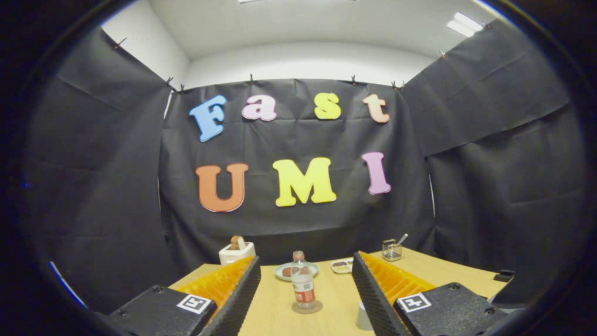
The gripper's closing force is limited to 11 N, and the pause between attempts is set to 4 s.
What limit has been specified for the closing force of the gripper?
The closing force of the gripper is limited to 11 N.
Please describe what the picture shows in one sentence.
The picture shows a wide-angle view of two gripper fingers facing a wooden table with a bottle and several other items, in front of black drapes bearing colourful letters that spell "Fast UMI".
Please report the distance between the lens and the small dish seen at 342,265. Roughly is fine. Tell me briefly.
29 in from the camera.
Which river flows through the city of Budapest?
The Danube
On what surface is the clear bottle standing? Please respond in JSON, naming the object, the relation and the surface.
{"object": "clear bottle", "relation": "on", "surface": "table"}
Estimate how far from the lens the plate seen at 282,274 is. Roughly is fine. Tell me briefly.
Around 28 in.
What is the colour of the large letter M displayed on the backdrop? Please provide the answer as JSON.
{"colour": "yellow"}
